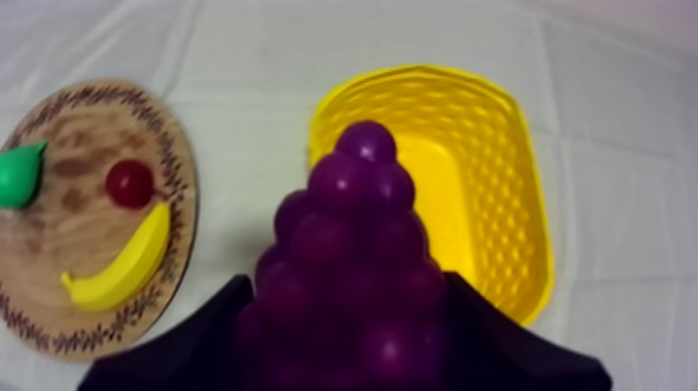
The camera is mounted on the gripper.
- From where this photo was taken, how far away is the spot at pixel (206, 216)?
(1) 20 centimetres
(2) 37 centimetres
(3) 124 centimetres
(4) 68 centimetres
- (2)
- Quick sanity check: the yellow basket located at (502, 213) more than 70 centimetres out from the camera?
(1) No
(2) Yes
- (1)
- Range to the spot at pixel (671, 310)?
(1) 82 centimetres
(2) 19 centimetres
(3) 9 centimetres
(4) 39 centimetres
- (4)
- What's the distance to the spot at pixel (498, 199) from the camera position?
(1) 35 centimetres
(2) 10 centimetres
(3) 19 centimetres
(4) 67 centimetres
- (1)
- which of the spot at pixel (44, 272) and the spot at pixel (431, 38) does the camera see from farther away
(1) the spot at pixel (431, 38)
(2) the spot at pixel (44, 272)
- (1)
